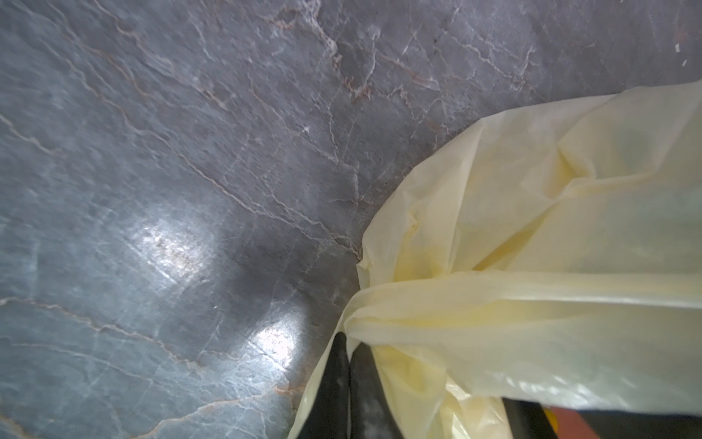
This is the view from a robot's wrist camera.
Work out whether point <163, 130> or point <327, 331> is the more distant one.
point <327, 331>
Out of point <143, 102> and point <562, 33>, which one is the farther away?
point <562, 33>
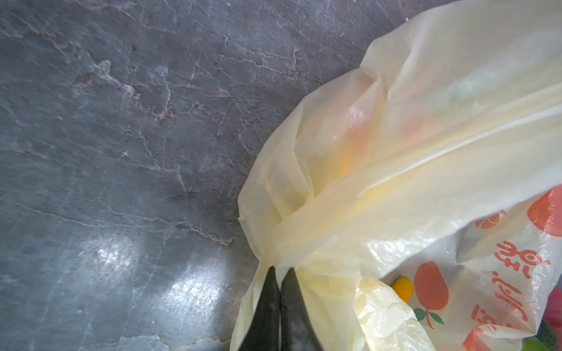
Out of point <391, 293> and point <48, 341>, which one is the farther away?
point <391, 293>
